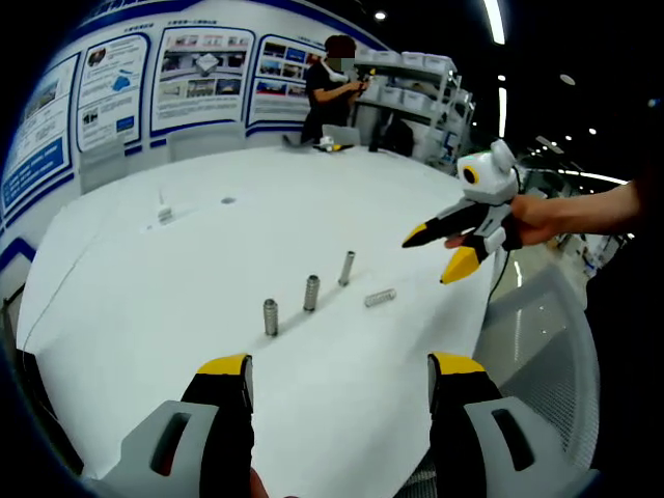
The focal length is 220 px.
<question>What's the camera's distance to the spot at 451,131? In meters, please.</question>
<answer>2.636</answer>
<question>Distance of the spot at 175,184 from the lens? In meters, please.</question>
<answer>0.538</answer>
<question>Give me the range from the camera to the spot at 242,303. In meters, please.</question>
<answer>0.268</answer>
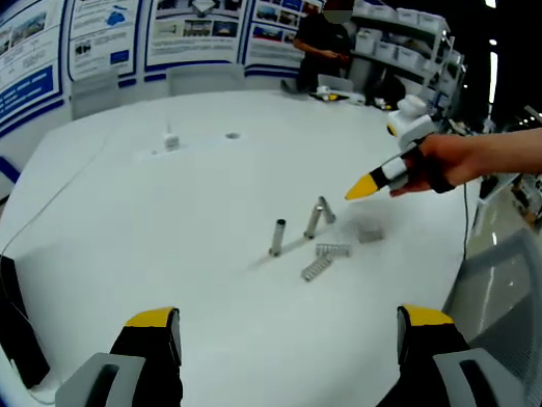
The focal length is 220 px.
<question>What's the camera's distance to the spot at 429,186? In meters, please.</question>
<answer>0.275</answer>
<question>Distance of the spot at 165,324 from the lens? In meters, please.</question>
<answer>0.082</answer>
<question>Give me the range from the camera to the spot at 220,181. In meters, please.</question>
<answer>0.397</answer>
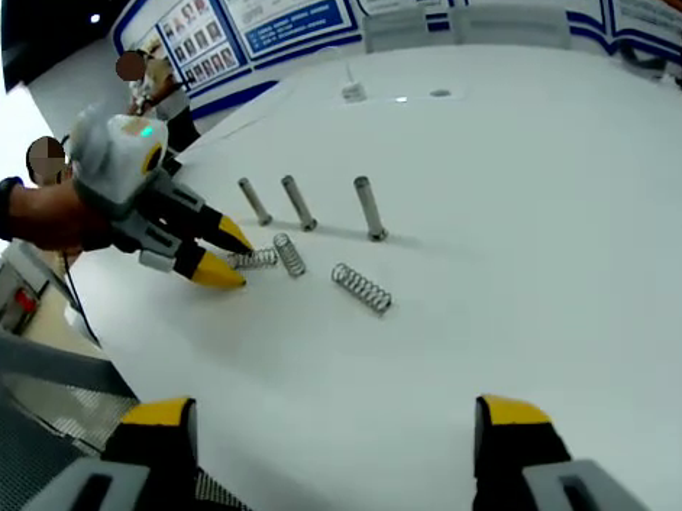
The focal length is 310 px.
<question>What's the camera's distance to the spot at 341,445? In meters, please.</question>
<answer>0.150</answer>
<question>Distance of the spot at 440,351 from the lens? In meters, please.</question>
<answer>0.173</answer>
<question>Give me the range from the camera to the spot at 453,271. In meters, please.</question>
<answer>0.210</answer>
